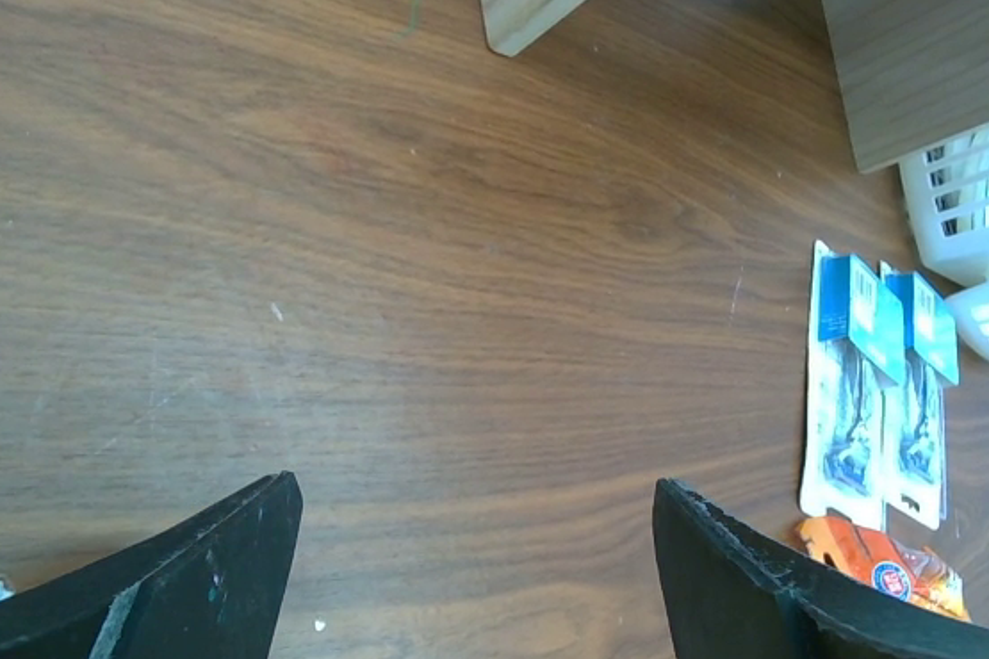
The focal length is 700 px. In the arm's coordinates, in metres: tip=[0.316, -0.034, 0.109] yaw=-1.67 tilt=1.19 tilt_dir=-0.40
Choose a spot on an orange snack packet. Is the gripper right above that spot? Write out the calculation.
Orange snack packet: at (906, 574)
Where the gripper would land: (295, 515)
Gap right in the image ≈ 0.357 m
Gap up in the image ≈ -0.024 m
Image right, in the arm's axes = (cos(yaw), sin(yaw)) = (cos(-1.67), sin(-1.67)) = (-0.099, -0.995)
Image up, in the arm's axes = (-sin(yaw), cos(yaw)) = (0.995, -0.099)
Move = gap right * image right + gap up * image up = 0.357 * (-0.099, -0.995) + (-0.024) * (0.995, -0.099) = (-0.059, -0.353) m
New position = tip + move = (0.316, -0.034) + (-0.059, -0.353) = (0.257, -0.387) m
Length of the move = sqrt((-0.059)^2 + (-0.353)^2) = 0.358 m
Lined up (within 0.02 m)? 0.358 >= 0.02, so no
